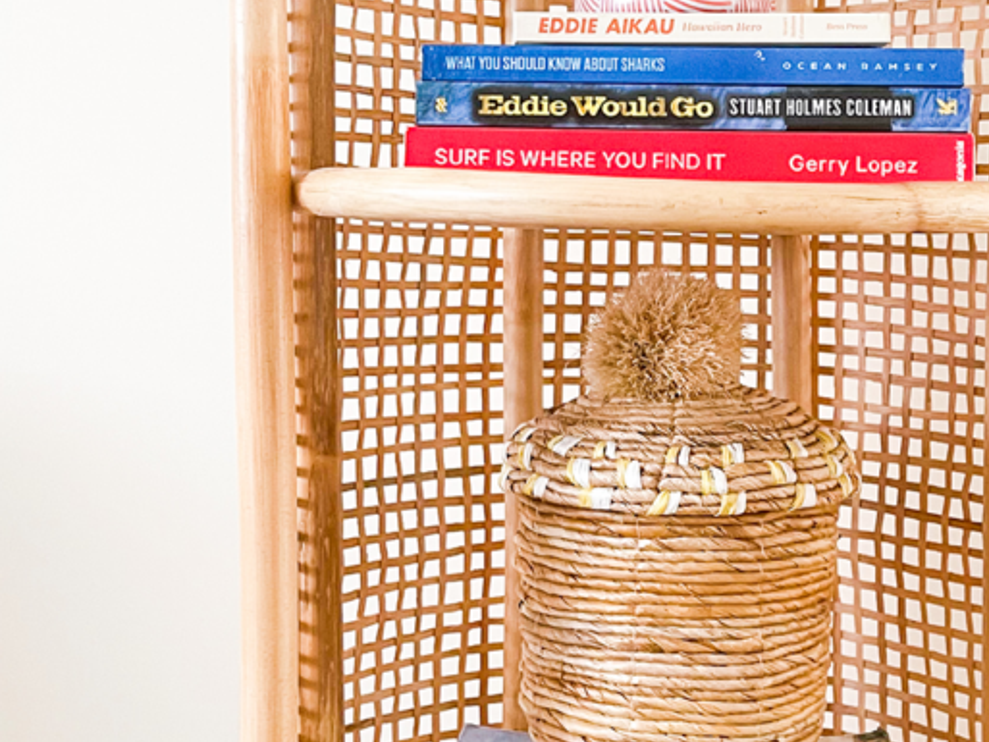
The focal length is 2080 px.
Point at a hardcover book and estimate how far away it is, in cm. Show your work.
Position in the image: (702, 155)
Opposite edges: (409, 147), (970, 160)
Span in the image = √((970 - 409)² + (160 - 147)²) = 561 px
Real span ≈ 23.3 cm
Distance from the camera = focal length × real span / span in the image = 2080 × 23.3 / 561 = 86.4 cm
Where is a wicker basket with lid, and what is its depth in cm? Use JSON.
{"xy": [675, 557], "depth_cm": 90.5}
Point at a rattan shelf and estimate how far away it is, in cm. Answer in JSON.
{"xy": [681, 203], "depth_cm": 82.4}
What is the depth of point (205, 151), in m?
1.156
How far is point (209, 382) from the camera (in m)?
1.162
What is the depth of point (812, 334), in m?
1.077
